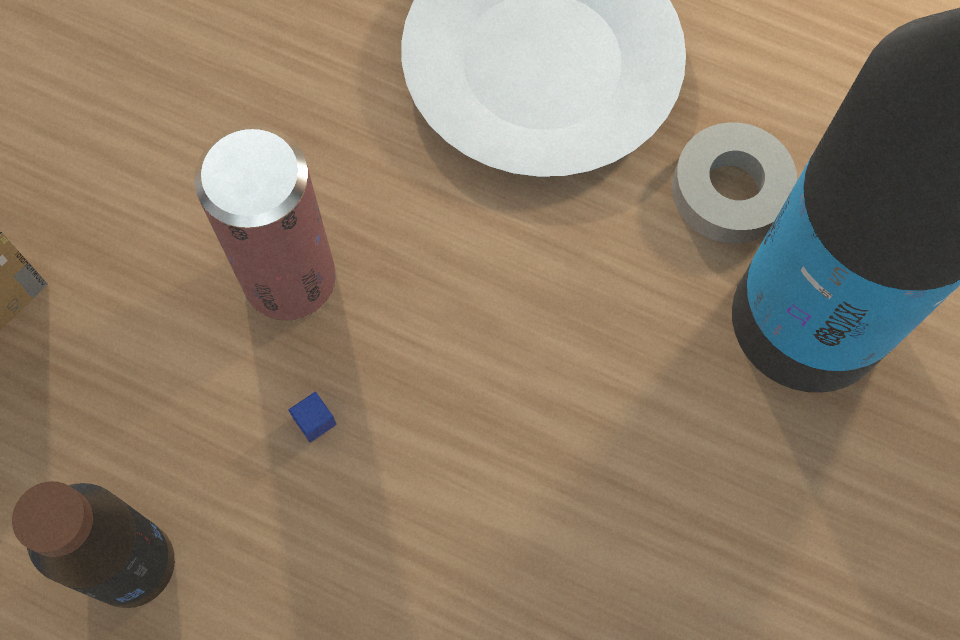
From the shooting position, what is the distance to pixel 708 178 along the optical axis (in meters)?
0.69

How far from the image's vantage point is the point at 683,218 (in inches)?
27.46

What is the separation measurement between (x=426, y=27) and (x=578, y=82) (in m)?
0.10

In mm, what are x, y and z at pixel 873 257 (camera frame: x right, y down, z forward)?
(165, -26, 500)

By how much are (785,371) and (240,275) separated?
0.29 meters

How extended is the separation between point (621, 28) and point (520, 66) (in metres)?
0.07

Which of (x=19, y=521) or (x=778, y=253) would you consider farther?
(x=778, y=253)

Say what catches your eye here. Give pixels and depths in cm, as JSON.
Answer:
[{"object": "plate", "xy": [544, 78], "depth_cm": 72.5}]

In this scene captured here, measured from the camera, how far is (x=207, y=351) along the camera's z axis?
2.191ft

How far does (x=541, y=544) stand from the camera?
2.075 feet

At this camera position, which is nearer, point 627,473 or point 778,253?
point 778,253

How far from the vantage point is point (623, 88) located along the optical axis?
721 mm

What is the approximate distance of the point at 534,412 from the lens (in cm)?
65.7

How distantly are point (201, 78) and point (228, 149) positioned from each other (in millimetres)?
187

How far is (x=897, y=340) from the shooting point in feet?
1.95

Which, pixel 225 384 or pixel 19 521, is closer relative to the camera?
pixel 19 521

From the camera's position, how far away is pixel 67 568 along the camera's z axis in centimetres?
52.3

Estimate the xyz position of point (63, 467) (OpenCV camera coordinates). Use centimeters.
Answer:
(-22.4, 7.9, 64.4)
